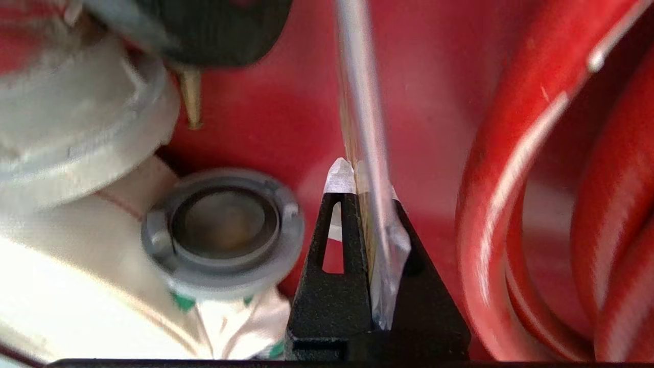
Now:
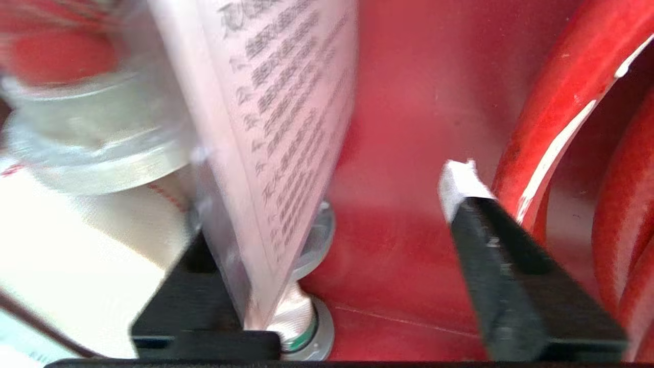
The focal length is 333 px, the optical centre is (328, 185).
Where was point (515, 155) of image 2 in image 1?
[482, 157]
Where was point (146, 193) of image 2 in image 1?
[98, 203]
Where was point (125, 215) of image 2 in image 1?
[72, 228]
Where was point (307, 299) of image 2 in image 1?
[286, 304]
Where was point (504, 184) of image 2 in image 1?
[471, 190]
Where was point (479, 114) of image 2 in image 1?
[452, 109]
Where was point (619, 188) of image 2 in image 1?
[597, 191]
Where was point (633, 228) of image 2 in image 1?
[612, 233]
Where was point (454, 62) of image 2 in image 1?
[423, 53]
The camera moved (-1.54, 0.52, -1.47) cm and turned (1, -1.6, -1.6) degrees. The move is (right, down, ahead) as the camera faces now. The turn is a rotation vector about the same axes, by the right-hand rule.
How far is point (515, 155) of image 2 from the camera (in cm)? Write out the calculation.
In image 1: (482, 157)
Lens distortion: small
With the camera's turn undone = (482, 157) rotated by (-1, 1.6, 1.6) degrees = (494, 167)
Disparity in x = 494 - 515 = -21 px
Pixels from centre = 494 - 328 = 166 px
Depth = (focal length * move right - pixels from centre * move ahead) / disparity = (333 * (-1.54) - 166 * (-1.47)) / (-21) = (-512.82 - (-244.02)) / (-21) = -268.8 / (-21) = 12.8 cm
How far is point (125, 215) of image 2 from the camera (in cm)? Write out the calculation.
In image 1: (72, 228)
Lens distortion: small
With the camera's turn undone = (72, 228) rotated by (-1, 1.6, 1.6) degrees = (85, 226)
Disparity in x = 85 - 125 = -40 px
Pixels from centre = 85 - 328 = -243 px
Depth = (focal length * move right - pixels from centre * move ahead) / disparity = (333 * (-1.54) - (-243) * (-1.47)) / (-40) = (-512.82 - 357.21) / (-40) = -870.03 / (-40) = 21.8 cm
